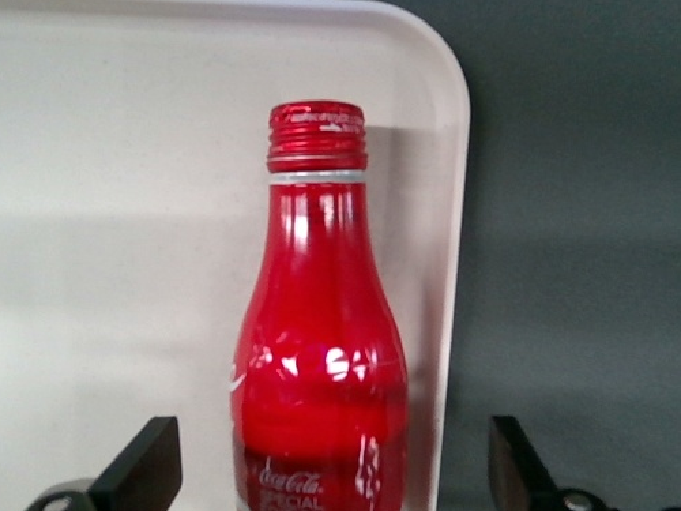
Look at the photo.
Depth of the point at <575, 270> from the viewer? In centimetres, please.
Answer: Looks like 17.6 cm.
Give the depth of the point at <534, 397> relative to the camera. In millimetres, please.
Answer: Approximately 182 mm.
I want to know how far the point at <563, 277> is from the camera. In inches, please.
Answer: That's 6.9 in.
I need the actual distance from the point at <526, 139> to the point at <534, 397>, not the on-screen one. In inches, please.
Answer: approx 3.5 in
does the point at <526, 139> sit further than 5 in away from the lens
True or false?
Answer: true
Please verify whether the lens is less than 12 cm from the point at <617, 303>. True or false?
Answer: false
